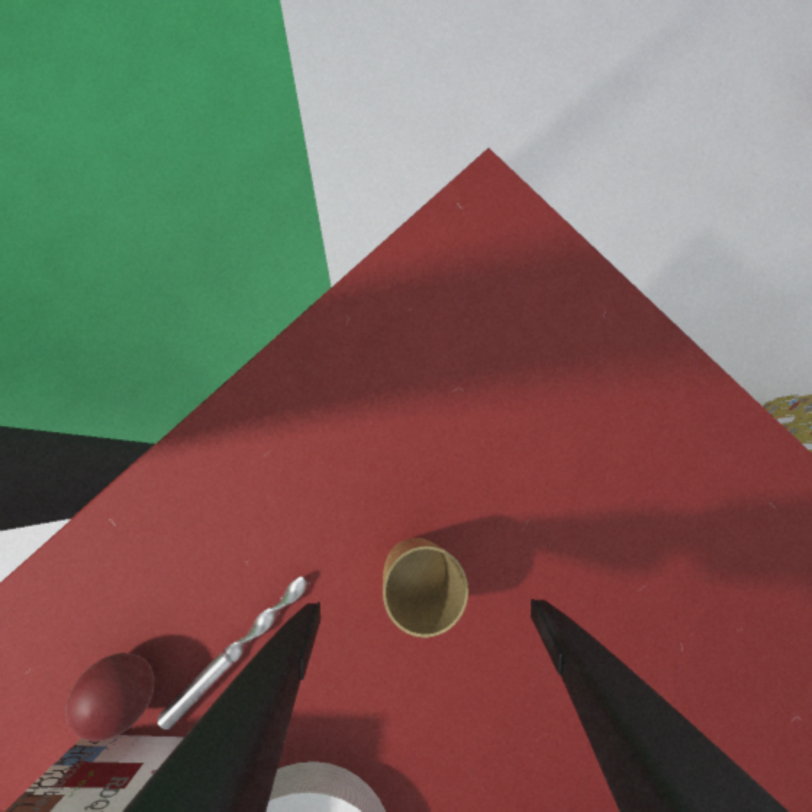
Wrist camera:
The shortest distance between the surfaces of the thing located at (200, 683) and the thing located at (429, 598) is 4.7 centimetres.
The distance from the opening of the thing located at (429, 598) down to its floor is 4.4 centimetres.
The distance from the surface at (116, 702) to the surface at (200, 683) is 4.2 centimetres.
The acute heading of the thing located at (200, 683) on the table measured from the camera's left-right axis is 44°.
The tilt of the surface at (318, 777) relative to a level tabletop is 90°.
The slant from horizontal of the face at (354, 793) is 90°.
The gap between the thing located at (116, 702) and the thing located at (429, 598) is 13.8 centimetres.
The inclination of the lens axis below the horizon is 80°.
